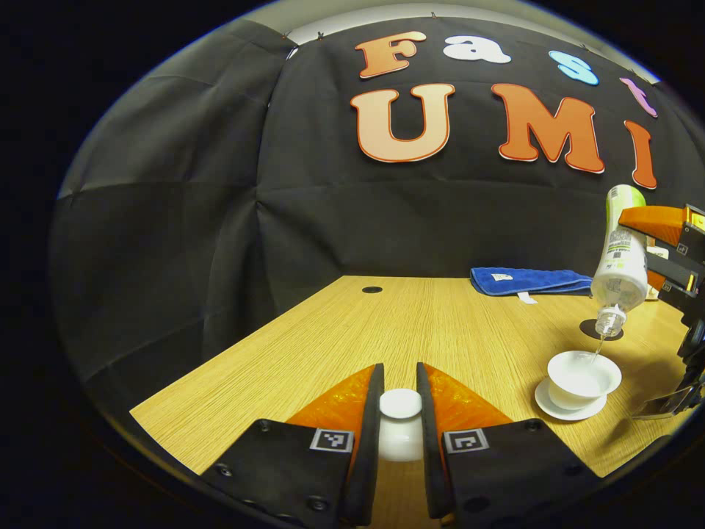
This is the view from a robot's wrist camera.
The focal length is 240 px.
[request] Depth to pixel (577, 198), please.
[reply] Roughly 0.414 m.
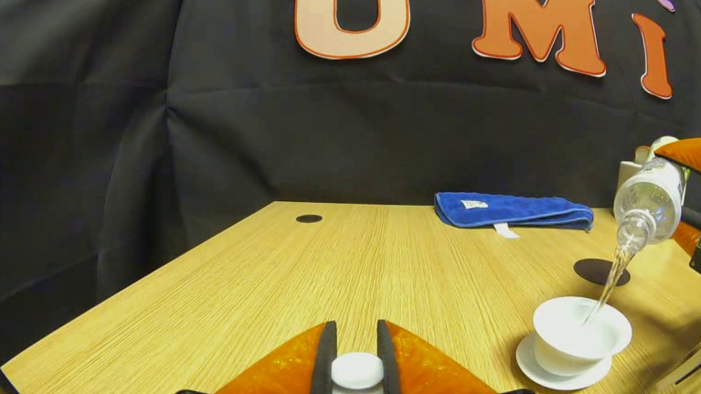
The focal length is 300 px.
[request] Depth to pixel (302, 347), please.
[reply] Roughly 0.111 m.
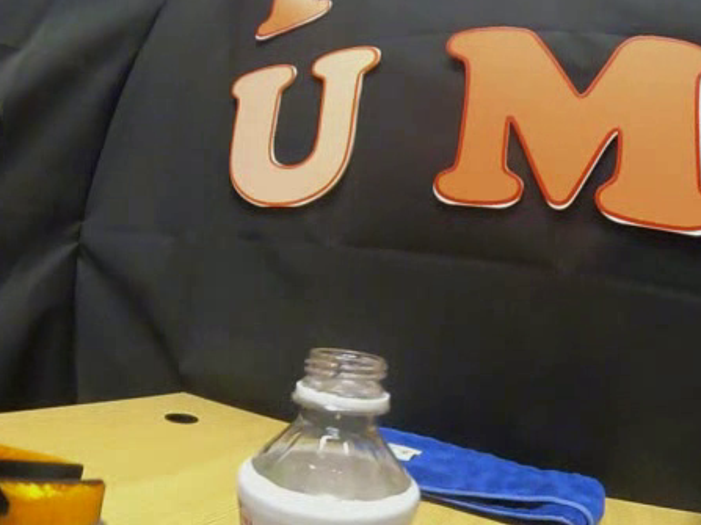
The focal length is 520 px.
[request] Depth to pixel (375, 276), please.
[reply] Roughly 0.667 m.
